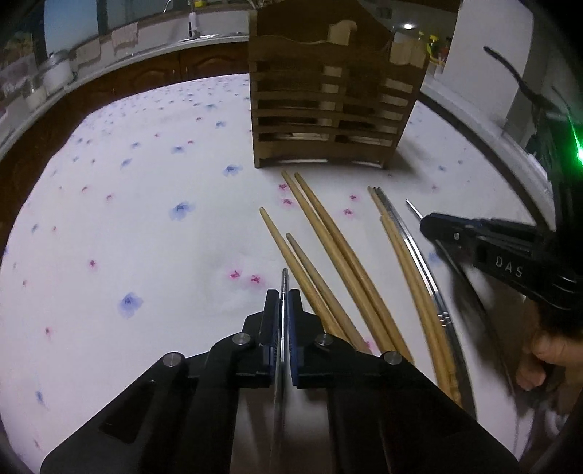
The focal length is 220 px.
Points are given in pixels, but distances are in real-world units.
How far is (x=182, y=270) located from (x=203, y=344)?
0.049m

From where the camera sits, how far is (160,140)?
8.76 inches

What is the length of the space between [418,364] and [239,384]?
114 mm

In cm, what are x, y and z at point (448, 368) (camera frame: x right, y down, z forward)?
(11.1, 8.5, 9.9)

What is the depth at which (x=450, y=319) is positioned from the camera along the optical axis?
4.73 inches

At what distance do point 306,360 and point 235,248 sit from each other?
9.8 centimetres

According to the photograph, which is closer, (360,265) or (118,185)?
(360,265)

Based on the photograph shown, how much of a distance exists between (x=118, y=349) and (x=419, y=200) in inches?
10.67

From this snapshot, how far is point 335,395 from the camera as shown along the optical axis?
0.047 m

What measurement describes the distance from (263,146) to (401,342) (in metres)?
0.180

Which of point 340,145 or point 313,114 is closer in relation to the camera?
point 313,114

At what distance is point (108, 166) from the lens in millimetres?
194

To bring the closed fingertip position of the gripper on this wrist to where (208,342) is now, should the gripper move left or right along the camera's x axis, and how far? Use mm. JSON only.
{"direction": "left", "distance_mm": 39}

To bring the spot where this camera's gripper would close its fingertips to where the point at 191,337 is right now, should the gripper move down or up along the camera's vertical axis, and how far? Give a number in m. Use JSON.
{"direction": "down", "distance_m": 0.020}

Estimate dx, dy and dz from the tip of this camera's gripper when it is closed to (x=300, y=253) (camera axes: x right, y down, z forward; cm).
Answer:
(1.3, -2.6, 1.6)

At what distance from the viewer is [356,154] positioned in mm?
198

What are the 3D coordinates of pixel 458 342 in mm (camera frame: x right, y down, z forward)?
(127, 74, 110)

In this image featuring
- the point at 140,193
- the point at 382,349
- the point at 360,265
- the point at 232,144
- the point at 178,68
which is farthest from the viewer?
the point at 178,68

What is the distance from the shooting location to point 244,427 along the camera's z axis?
8.4cm

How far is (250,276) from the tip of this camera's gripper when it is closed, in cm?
2.2

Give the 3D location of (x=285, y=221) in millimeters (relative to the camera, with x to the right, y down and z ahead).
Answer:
(4, -13, 161)

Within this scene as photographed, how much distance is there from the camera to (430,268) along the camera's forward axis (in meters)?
0.145

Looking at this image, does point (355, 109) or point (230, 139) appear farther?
point (230, 139)

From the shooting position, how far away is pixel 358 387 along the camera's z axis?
0.049m

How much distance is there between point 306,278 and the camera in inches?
5.37

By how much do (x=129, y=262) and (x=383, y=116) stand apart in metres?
0.236

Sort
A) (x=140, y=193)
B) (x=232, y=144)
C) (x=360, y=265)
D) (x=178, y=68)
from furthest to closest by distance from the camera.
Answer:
(x=178, y=68)
(x=232, y=144)
(x=140, y=193)
(x=360, y=265)
